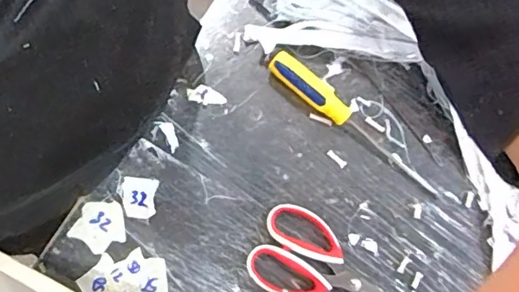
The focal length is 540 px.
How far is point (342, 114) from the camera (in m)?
0.62
